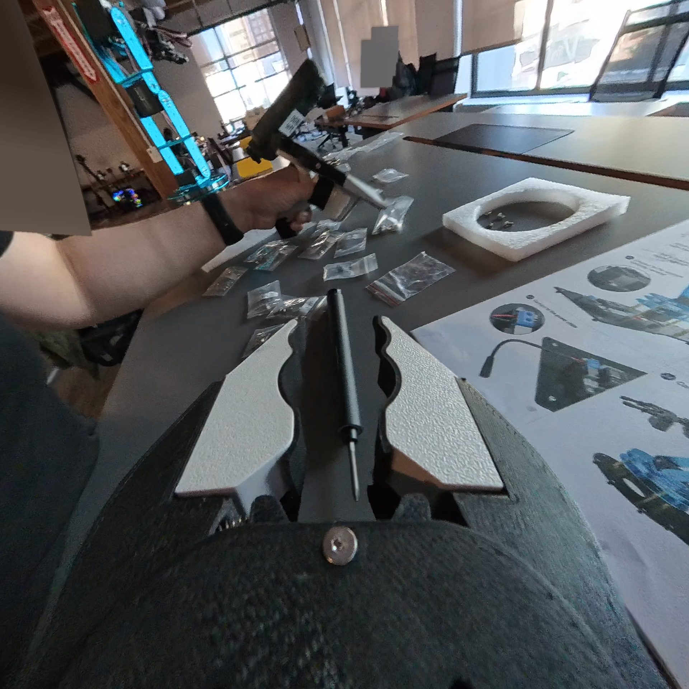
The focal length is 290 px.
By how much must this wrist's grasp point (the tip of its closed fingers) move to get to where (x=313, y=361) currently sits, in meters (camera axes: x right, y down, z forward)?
(-0.024, 0.027, 0.088)

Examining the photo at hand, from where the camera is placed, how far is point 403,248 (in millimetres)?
333

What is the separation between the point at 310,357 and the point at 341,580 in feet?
0.67

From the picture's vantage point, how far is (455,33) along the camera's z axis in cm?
387.5

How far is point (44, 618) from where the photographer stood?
0.16 metres

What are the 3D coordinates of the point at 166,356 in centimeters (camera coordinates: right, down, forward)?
(-18.9, 1.3, 30.7)

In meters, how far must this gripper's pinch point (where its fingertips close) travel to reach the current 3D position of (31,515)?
0.23

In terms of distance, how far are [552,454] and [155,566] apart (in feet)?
0.53

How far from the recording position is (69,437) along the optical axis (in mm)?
222

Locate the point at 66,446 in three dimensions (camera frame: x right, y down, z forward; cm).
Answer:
(-20.7, 7.6, 21.6)

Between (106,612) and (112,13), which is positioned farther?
(112,13)

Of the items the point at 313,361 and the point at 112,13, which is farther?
the point at 112,13

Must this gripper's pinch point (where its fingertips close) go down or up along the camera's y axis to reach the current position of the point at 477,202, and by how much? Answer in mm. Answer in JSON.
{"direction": "up", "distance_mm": 150}

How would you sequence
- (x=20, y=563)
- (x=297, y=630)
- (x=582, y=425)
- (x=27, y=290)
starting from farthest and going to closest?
(x=27, y=290) > (x=20, y=563) > (x=582, y=425) > (x=297, y=630)

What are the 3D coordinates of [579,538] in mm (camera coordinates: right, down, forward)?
(44, 37, 55)

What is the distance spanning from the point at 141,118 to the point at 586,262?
2.191 feet

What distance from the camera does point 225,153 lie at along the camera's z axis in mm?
4233

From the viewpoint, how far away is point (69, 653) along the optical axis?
1.66 inches

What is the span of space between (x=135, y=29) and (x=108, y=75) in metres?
3.30

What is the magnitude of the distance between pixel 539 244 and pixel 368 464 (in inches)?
9.52

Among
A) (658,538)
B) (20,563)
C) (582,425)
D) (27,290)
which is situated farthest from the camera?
(27,290)

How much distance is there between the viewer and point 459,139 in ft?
1.87

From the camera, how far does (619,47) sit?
1.81 meters

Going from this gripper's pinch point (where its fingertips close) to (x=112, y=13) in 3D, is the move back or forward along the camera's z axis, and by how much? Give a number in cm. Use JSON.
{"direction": "forward", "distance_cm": 24.7}

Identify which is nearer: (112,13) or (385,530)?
(385,530)

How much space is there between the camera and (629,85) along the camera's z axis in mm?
1793

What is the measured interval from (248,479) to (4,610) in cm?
21.4
